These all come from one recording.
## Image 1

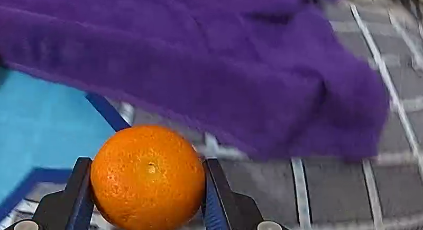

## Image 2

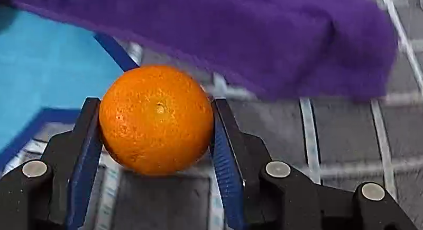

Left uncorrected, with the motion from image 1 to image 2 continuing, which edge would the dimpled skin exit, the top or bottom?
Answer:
top
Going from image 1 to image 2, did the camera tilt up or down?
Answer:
down
